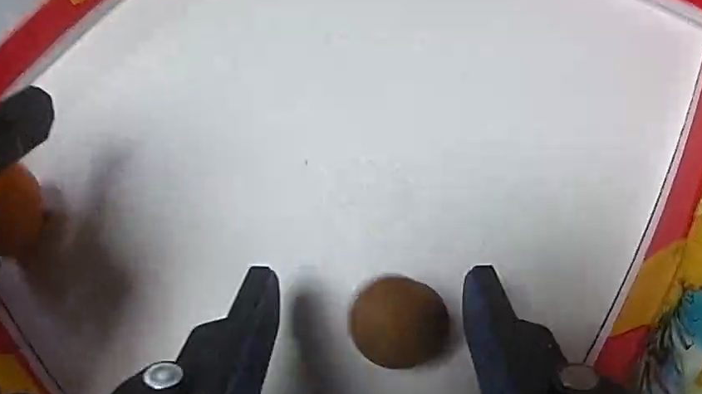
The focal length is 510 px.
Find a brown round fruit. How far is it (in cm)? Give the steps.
Position in the image: (399, 315)
Edge pixels: (349, 322), (449, 322)
Size in the image = 449 - 349 = 100 px
Physical size ≈ 2.4 cm
Depth = focal length * physical size / size in the image = 510 * 2.4 / 100 = 12.2 cm
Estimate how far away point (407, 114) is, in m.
0.17
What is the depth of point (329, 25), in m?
0.20
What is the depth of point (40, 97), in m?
0.14
